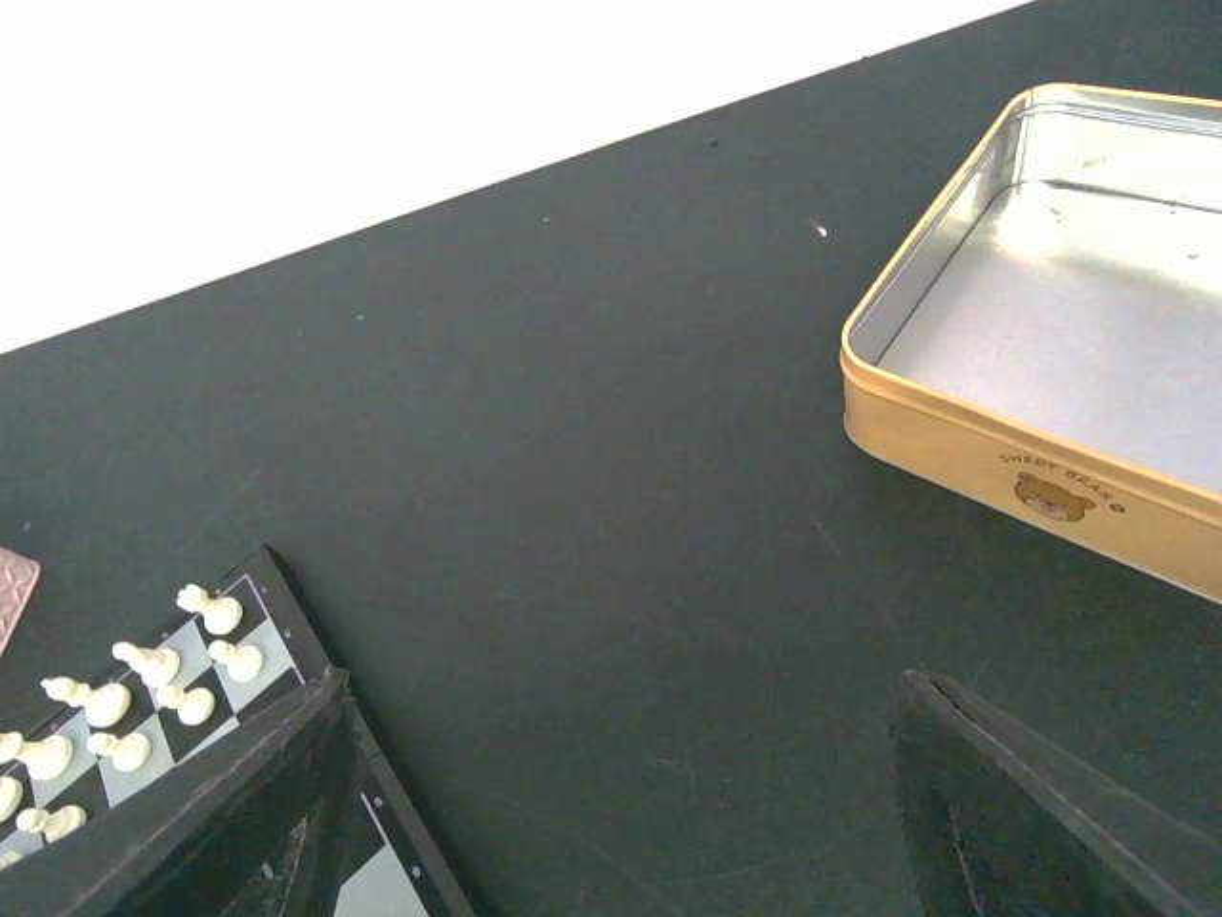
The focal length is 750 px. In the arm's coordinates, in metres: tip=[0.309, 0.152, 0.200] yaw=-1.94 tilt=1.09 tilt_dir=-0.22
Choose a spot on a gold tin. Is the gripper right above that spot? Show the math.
Gold tin: at (1033, 344)
Where the gripper would land: (782, 883)
Offset right in the picture ≈ 0.136 m
Offset up in the picture ≈ 0.204 m
Picture right, in the arm's axes = (cos(yaw), sin(yaw)) = (cos(-1.94), sin(-1.94)) = (-0.361, -0.933)
Picture up, in the arm's axes = (-sin(yaw), cos(yaw)) = (0.933, -0.361)
Move = offset right × picture right + offset up × picture up = 0.136 × (-0.361, -0.933) + 0.204 × (0.933, -0.361) = (0.141, -0.201) m
New position = tip + move = (0.309, 0.152) + (0.141, -0.201) = (0.450, -0.049) m
Distance to move = √(0.141² + (-0.201)²) = 0.246 m
Lined up (within 0.02 m)? 0.246 ≥ 0.02, so no
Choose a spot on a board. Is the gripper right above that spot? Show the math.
Board: at (396, 874)
Where the gripper would land: (782, 883)
Offset right in the picture ≈ -0.136 m
Offset up in the picture ≈ 0.004 m
Picture right, in the arm's axes = (cos(yaw), sin(yaw)) = (cos(-1.94), sin(-1.94)) = (-0.361, -0.933)
Picture up, in the arm's axes = (-sin(yaw), cos(yaw)) = (0.933, -0.361)
Move = offset right × picture right + offset up × picture up = -0.136 × (-0.361, -0.933) + 0.004 × (0.933, -0.361) = (0.053, 0.125) m
New position = tip + move = (0.309, 0.152) + (0.053, 0.125) = (0.362, 0.277) m
Distance to move = √(0.053² + 0.125²) = 0.136 m
Lined up (within 0.02 m)? 0.136 ≥ 0.02, so no
